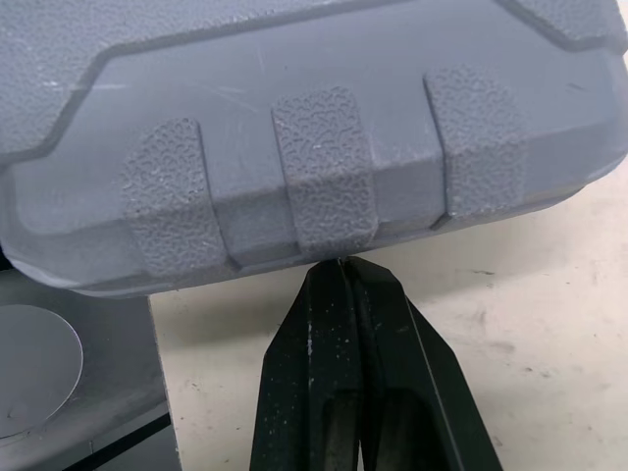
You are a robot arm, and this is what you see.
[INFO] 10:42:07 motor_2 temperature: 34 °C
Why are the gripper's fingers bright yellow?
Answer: They aren't yellow; they're black.
Do you think the spot @ (325, 185) or the point at (595, 421) is closer to the camera?
Answer: spot @ (325, 185)
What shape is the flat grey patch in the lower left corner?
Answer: It is round, like a disc.
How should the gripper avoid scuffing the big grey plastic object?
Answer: Approach slowly and press gently.
Depth reading at the point at (494, 302)? I need it in inches.
Answer: 4.2
In three-dimensional space, how far apart are the point at (301, 18) and the spot @ (325, 185)? I need it in inches.
Answer: 1.1
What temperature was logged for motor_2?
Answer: 34 °C
